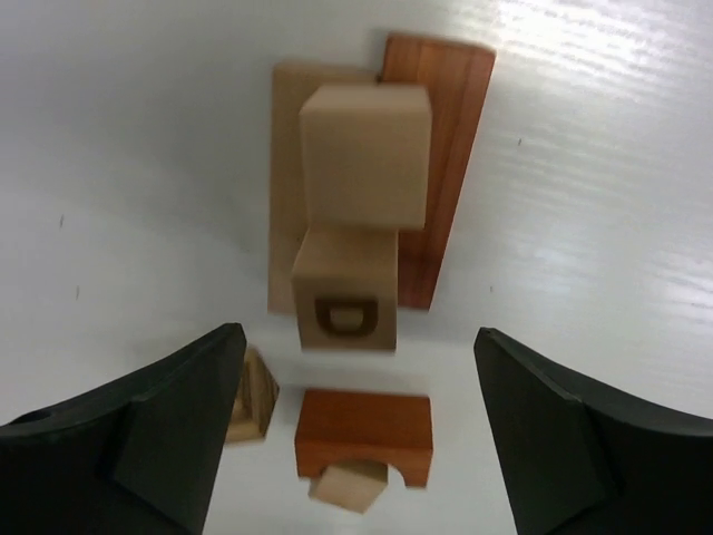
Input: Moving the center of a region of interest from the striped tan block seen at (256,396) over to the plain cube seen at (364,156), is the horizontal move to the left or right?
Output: right
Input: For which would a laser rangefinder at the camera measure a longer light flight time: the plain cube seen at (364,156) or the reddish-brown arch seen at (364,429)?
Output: the reddish-brown arch
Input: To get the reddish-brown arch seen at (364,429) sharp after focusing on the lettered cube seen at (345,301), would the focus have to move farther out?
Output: yes
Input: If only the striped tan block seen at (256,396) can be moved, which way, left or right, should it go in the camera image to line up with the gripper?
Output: right
